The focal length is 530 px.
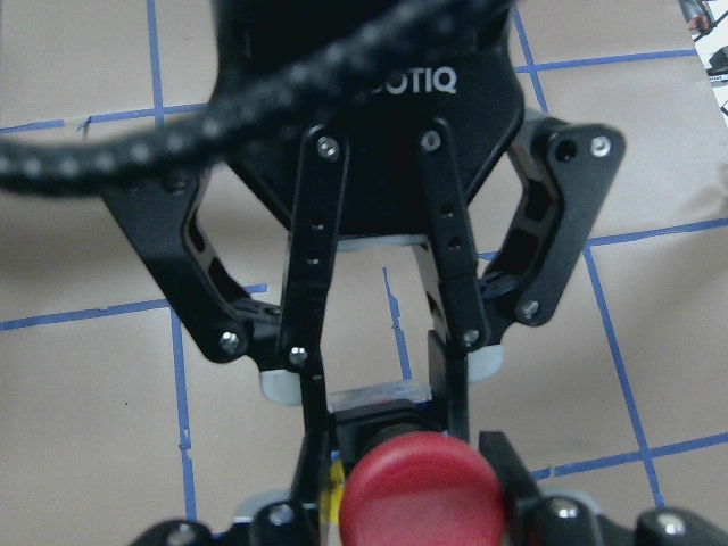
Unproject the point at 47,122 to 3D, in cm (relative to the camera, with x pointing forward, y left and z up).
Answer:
(62.6, 37.9, 18.1)

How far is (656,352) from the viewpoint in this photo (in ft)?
1.927

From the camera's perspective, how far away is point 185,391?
0.552 meters

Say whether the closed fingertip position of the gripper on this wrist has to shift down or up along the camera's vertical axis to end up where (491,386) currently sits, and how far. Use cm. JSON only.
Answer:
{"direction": "down", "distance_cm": 6.2}

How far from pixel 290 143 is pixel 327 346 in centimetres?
44.1

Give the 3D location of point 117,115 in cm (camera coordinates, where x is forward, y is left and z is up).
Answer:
(63.1, 29.7, 19.1)

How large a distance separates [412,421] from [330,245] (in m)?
0.068

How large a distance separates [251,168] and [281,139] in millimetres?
12

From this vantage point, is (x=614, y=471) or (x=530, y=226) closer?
(x=530, y=226)

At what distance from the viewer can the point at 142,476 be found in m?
0.528

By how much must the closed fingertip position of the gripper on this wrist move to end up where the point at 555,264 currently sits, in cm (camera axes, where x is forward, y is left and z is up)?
(0.5, -4.7, 6.1)

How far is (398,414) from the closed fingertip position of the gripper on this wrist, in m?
0.021

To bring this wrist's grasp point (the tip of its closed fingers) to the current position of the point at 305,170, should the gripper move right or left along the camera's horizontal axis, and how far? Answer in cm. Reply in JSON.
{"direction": "left", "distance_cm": 2.9}

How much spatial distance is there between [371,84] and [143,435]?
523mm

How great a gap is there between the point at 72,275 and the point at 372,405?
51.1 cm

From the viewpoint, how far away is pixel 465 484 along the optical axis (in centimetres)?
14.3

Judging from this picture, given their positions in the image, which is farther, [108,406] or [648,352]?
[648,352]

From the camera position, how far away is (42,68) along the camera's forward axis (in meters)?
0.646

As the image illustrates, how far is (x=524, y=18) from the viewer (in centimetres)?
69.9

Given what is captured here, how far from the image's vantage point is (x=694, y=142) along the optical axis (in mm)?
661

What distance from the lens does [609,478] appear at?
54.9 centimetres

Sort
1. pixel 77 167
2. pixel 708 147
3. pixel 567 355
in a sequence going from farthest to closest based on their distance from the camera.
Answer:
pixel 708 147, pixel 567 355, pixel 77 167

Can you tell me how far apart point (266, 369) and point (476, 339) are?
68 mm

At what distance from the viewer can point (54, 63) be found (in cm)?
64.8

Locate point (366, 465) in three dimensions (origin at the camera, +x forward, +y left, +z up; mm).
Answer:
(145, 0, -53)

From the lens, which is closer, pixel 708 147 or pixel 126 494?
pixel 126 494

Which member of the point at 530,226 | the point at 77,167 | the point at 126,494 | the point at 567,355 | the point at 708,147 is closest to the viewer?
the point at 77,167
